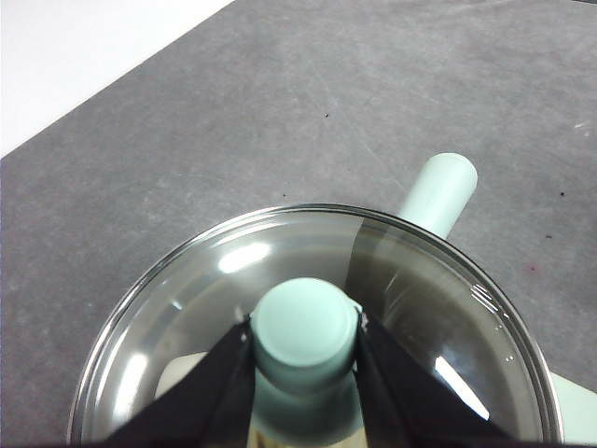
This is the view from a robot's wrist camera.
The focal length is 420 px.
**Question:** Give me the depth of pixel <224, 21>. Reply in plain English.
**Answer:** In this image, the depth of pixel <224, 21> is roughly 62.8 centimetres.

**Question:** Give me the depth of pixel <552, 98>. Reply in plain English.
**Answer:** In this image, the depth of pixel <552, 98> is roughly 45.4 centimetres.

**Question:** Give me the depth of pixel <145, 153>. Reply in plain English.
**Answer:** In this image, the depth of pixel <145, 153> is roughly 45.4 centimetres.

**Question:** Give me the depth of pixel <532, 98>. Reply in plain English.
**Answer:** In this image, the depth of pixel <532, 98> is roughly 45.7 centimetres.

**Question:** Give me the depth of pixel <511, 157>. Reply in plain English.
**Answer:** In this image, the depth of pixel <511, 157> is roughly 40.5 centimetres.

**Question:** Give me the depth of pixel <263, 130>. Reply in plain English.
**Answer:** In this image, the depth of pixel <263, 130> is roughly 46.3 centimetres.

